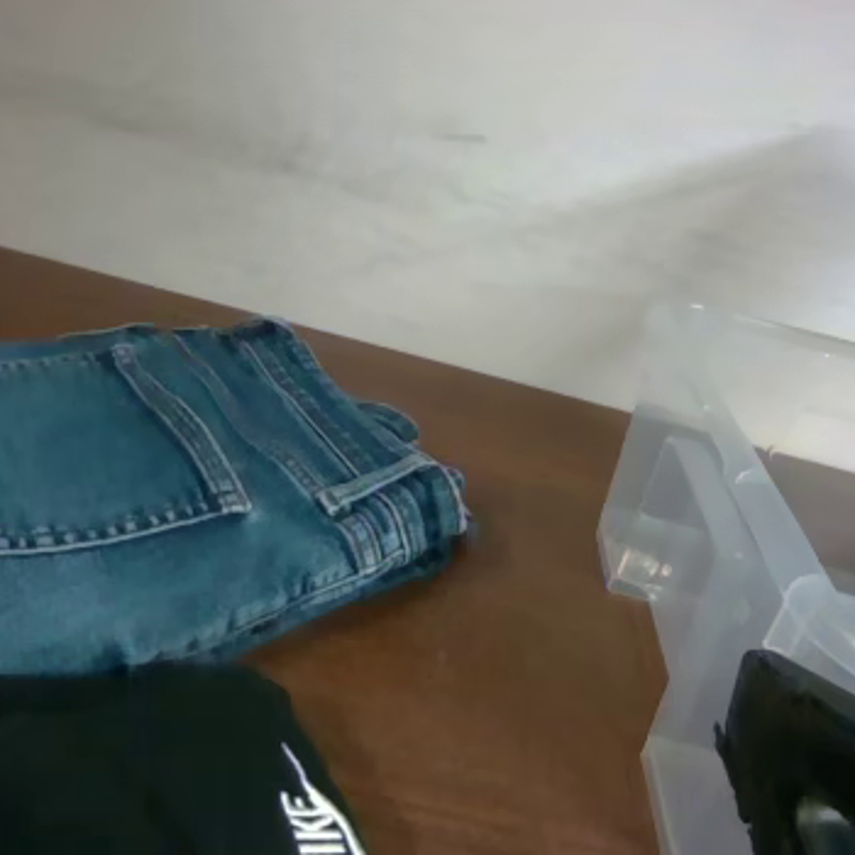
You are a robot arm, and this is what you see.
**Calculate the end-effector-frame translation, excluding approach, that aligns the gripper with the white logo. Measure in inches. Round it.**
0 left and 6 down

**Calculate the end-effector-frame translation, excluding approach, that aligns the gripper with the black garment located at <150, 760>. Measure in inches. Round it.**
2 left and 5 down

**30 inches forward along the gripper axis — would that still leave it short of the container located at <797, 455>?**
no

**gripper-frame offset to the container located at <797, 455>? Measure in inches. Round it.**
10 right, 5 down and 12 forward

